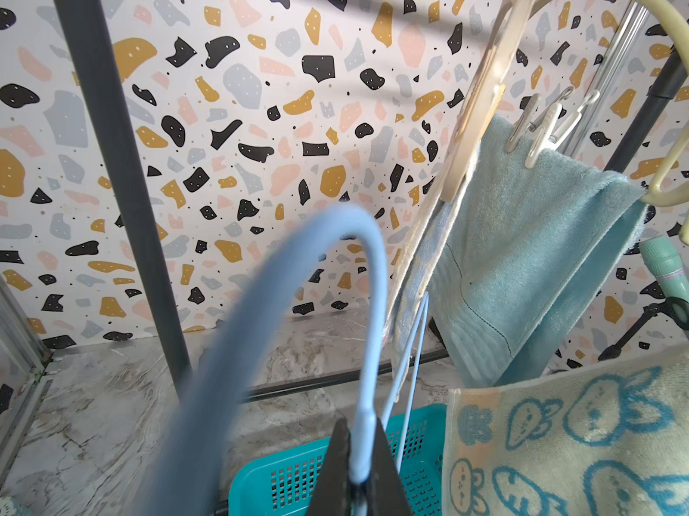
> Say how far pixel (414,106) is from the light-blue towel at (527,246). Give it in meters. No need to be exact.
0.39
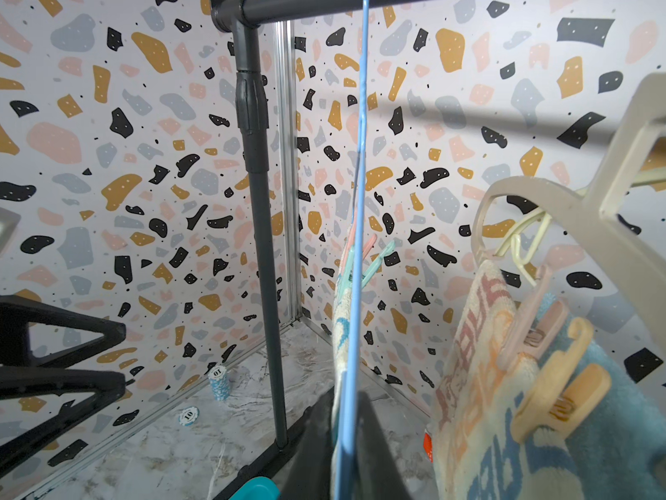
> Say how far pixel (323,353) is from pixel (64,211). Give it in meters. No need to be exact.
0.63
